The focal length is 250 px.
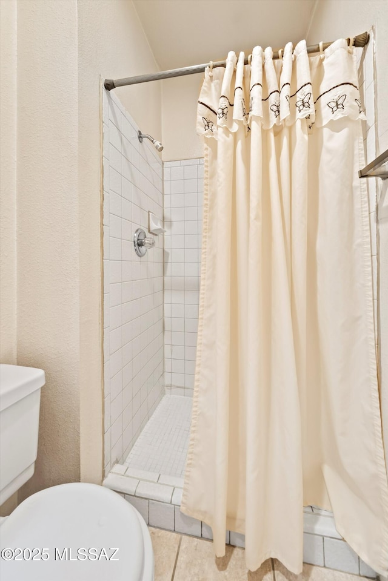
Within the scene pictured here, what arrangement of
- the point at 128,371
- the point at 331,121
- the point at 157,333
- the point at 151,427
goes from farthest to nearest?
the point at 157,333 → the point at 151,427 → the point at 128,371 → the point at 331,121

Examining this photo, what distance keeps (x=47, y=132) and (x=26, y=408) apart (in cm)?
96

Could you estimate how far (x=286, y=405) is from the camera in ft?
2.69

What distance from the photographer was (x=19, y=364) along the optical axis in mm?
969

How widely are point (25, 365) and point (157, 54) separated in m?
2.03

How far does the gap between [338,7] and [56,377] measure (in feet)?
6.20

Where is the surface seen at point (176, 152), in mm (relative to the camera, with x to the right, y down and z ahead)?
(-131, -1049, 1922)

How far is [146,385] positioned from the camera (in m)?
1.56

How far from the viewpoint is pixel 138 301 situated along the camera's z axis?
1.43 metres

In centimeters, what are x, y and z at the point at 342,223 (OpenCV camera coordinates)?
(50, -22, 84)

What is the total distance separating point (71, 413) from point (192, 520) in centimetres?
61

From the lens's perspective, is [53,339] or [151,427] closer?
[53,339]

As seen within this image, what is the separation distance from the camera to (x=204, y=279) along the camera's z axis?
3.08ft

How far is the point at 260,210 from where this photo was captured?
0.84 meters

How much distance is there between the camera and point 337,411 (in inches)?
34.0

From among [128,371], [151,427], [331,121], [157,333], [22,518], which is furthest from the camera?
[157,333]

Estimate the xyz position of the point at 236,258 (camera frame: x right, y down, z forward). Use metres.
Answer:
(0.15, -0.12, 0.92)

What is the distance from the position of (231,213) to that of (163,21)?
1427 mm

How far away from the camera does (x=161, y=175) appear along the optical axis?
1890 millimetres

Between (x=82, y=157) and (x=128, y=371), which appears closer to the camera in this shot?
(x=82, y=157)

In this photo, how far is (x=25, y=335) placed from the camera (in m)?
0.96

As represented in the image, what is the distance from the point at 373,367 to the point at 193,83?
84.2 inches
